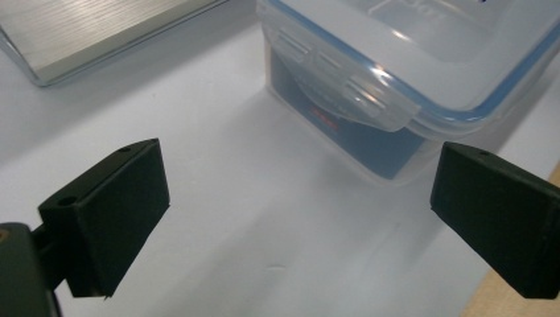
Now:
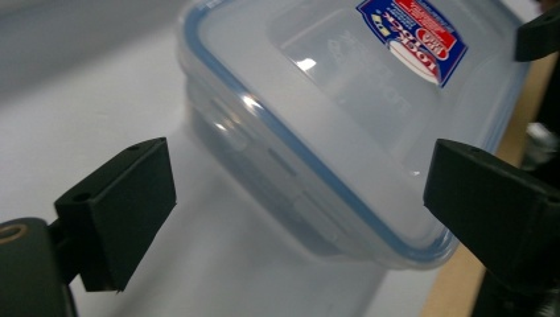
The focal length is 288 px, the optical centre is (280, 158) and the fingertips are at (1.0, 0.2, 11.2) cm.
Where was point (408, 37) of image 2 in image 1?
out of view
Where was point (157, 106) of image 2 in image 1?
[247, 75]
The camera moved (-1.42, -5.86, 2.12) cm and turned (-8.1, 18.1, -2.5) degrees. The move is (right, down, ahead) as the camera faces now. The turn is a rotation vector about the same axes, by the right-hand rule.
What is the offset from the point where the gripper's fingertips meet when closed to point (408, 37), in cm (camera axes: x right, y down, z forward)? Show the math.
Match in image 1: out of view, so can't triangulate
Estimated depth ≈ 14.2 cm
Right of the camera = (x - centre x) × depth / focal length = (408 - 280) × 14.2 / 288 = 6.3 cm
Down from the camera = (y - centre y) × depth / focal length = (37 - 158) × 14.2 / 288 = -6.0 cm
Offset = (right, down, depth) - fingertips = (6.3, -6.0, 14.2) - (1.0, 0.2, 11.2) = (5.3, -6.2, 3.0) cm
Between the fingers? no
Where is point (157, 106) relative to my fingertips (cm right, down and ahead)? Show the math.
Match in image 1: (247, 75)
Lens distortion: small
With the camera's turn undone = (247, 75) rotated by (8.1, -18.1, 2.5) degrees = (148, 14)
Parallax in y = 14 - 106 = -92 px
Pixels from centre = 14 - 158 = -144 px
Depth = (focal length × move down - pixels from centre × move ahead) / parallax = (288 × (-5.86) - (-144) × 2.12) / (-92) = (-1687.68 - (-305.28)) / (-92) = -1382.4 / (-92) = 15.0 cm
Right of the camera = (x - centre x) × depth / focal length = (157 - 280) × 15.0 / 288 = -6.4 cm
Down from the camera = (y - centre y) × depth / focal length = (106 - 158) × 15.0 / 288 = -2.7 cm
Offset = (right, down, depth) - fingertips = (-6.4, -2.7, 15.0) - (1.0, 0.2, 11.2) = (-7.4, -2.9, 3.8) cm
Between the fingers? no
